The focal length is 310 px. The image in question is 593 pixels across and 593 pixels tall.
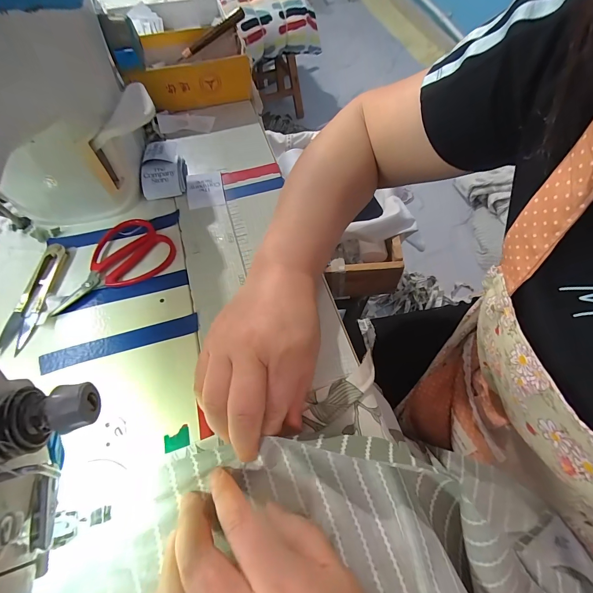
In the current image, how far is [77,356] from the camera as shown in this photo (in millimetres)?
252

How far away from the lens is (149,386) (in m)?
0.24

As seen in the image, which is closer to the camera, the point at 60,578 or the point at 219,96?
the point at 60,578

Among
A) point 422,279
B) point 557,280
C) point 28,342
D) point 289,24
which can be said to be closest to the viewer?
point 557,280

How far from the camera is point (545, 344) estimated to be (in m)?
0.22

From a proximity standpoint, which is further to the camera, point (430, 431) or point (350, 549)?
point (430, 431)

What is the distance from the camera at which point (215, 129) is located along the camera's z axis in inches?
15.16

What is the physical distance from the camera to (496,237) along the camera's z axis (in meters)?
1.18

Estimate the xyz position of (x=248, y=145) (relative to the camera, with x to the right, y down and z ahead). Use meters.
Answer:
(-0.060, -0.190, 0.393)

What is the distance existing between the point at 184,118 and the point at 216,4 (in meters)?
0.22

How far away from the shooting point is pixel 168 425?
0.23m

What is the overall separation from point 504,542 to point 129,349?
39.9 cm

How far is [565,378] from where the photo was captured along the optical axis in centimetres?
21.3

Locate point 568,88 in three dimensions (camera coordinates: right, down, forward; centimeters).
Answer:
(14.9, -11.4, 17.1)

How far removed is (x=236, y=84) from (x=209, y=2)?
7.11 inches

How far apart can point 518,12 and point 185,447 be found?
0.34m

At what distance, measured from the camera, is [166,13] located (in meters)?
0.46

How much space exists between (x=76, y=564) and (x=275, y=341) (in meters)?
0.18

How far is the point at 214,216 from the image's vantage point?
1.056ft

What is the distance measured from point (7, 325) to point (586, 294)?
43.2cm

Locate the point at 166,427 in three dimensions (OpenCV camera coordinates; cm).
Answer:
(-9.5, 9.5, 22.7)

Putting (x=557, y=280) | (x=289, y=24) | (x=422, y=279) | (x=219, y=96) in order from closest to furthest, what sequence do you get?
1. (x=557, y=280)
2. (x=219, y=96)
3. (x=422, y=279)
4. (x=289, y=24)

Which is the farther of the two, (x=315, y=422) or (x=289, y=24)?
(x=289, y=24)
